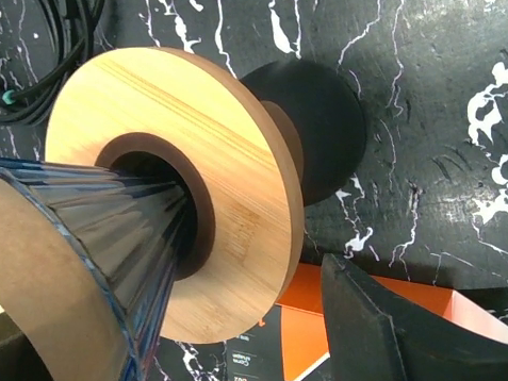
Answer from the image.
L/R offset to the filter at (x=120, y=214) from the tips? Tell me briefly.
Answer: Something like 29 mm left.
